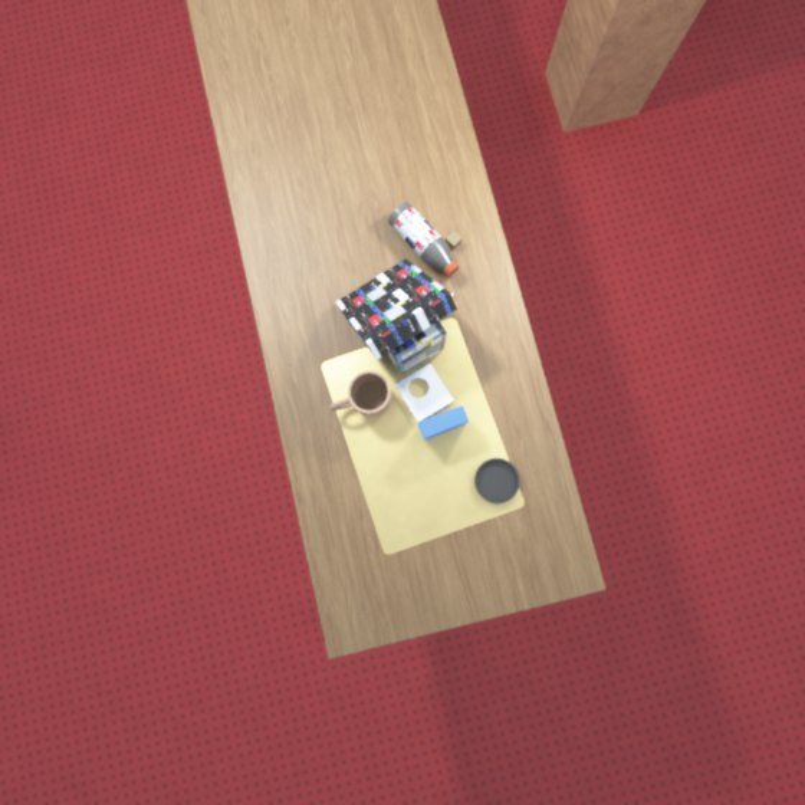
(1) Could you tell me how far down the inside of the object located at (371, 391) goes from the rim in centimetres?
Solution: 7.1
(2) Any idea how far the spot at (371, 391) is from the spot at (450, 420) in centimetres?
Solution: 17.1
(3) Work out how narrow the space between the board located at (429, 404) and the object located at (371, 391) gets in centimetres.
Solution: 1.1
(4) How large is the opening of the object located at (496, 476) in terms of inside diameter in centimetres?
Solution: 7.4
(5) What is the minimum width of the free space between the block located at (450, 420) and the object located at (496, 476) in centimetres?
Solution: 7.5
